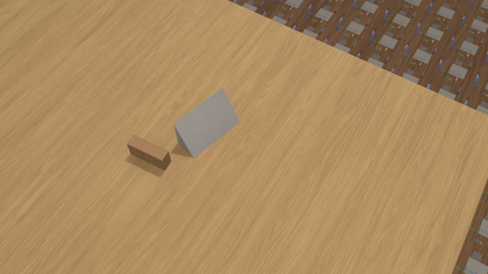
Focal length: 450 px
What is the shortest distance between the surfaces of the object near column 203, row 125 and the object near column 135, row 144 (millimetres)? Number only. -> 30
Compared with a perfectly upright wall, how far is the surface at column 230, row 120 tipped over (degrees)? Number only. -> 34
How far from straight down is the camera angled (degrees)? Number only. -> 31
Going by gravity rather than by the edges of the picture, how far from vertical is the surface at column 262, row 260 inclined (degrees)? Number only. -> 90
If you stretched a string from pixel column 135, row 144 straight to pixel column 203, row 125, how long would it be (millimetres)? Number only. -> 114
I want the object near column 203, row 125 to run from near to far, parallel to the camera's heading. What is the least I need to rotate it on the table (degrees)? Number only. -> 46
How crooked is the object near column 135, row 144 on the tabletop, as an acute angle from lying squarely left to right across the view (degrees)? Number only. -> 27
